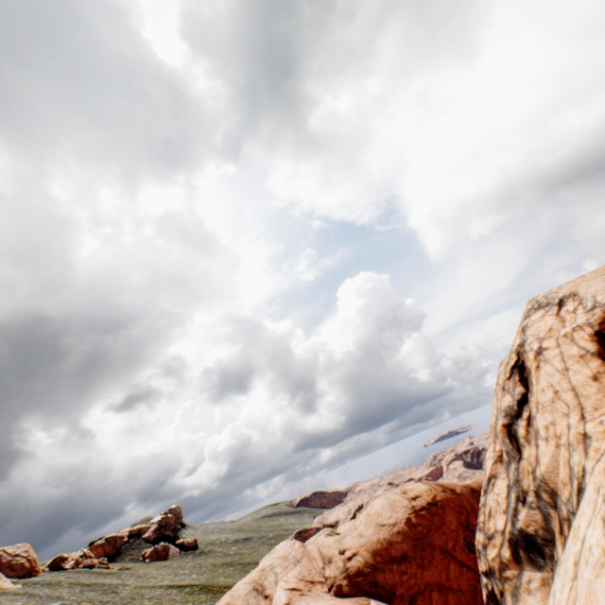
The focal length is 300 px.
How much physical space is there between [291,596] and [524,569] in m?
10.9

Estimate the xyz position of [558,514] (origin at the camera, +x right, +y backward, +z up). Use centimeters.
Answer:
(792, -938, -658)

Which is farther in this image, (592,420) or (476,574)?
(476,574)

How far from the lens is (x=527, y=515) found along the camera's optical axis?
10.2 metres

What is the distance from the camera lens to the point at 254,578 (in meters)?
17.7

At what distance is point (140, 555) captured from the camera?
75562 millimetres

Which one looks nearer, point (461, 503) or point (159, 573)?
point (461, 503)

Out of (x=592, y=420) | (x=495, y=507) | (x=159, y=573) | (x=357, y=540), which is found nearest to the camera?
(x=592, y=420)

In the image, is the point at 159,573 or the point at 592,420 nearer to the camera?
the point at 592,420

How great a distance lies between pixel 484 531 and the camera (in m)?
12.1

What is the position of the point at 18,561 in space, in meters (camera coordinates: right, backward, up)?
(-50.53, -53.81, -46.16)

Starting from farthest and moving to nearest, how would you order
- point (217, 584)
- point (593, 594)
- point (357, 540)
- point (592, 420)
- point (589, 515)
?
point (217, 584)
point (357, 540)
point (592, 420)
point (589, 515)
point (593, 594)

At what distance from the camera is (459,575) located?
15.3 m

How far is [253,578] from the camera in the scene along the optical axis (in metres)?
17.7

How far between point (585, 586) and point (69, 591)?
2777 inches

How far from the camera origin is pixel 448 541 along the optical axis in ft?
53.1

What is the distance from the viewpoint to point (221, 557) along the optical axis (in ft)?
243

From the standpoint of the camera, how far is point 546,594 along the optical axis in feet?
30.6

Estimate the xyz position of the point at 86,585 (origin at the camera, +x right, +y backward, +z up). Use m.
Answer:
(-35.75, -50.06, -46.86)

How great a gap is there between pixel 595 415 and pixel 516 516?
16.3ft

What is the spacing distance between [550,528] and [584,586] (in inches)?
115

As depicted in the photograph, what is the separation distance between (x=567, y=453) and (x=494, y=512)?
15.6 feet

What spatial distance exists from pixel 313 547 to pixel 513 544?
508 inches
